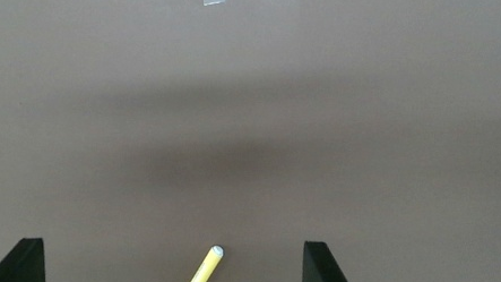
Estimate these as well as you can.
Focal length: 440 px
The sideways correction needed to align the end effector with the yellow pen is 25mm right.
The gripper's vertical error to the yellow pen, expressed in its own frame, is 165mm down.
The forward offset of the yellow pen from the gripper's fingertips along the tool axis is 331mm.
